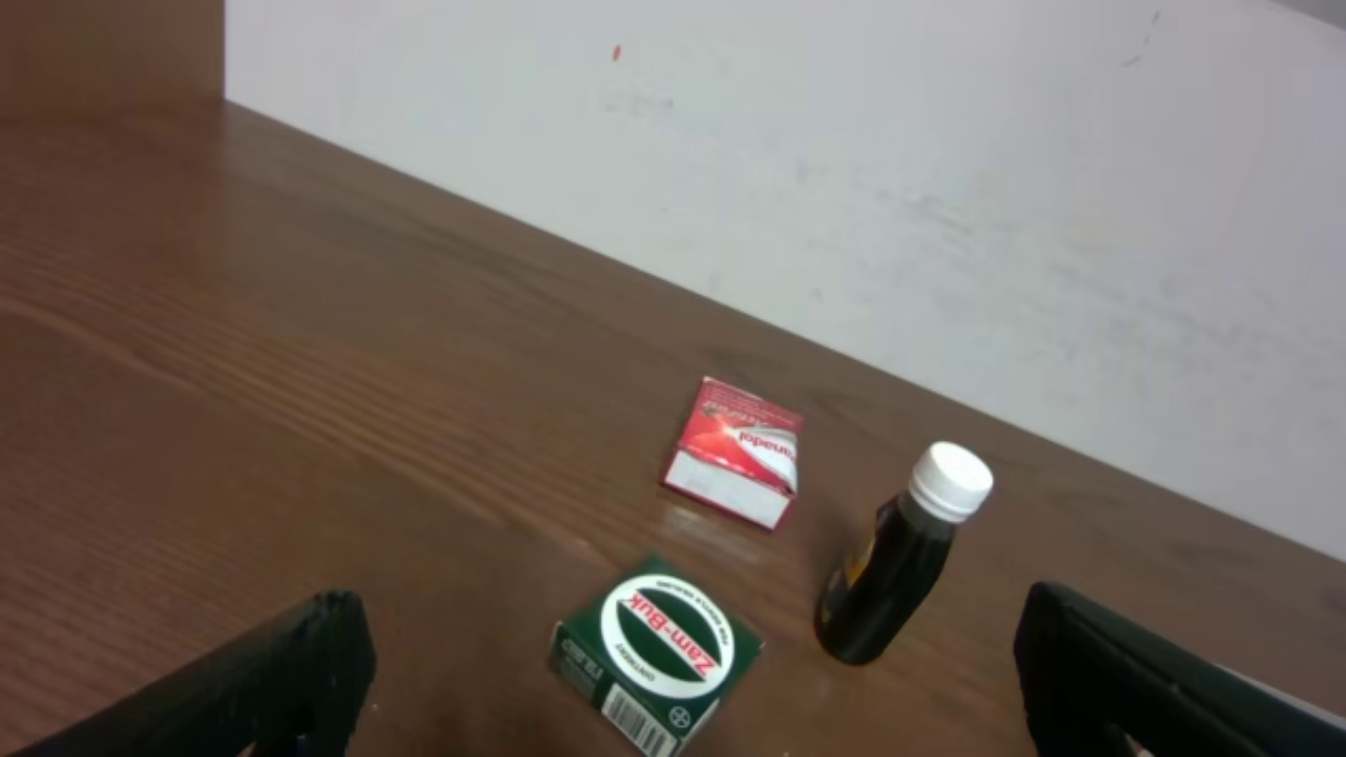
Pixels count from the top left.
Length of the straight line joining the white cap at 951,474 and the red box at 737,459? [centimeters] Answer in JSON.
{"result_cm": 12.2}
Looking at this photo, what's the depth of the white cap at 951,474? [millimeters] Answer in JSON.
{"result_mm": 277}
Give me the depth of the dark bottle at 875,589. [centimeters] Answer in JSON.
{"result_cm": 30.1}
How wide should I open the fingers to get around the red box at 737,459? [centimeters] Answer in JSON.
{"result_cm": 6.5}
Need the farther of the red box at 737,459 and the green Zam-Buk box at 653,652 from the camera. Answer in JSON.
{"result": "red box"}
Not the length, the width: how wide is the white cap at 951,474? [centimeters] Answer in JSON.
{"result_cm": 2.9}
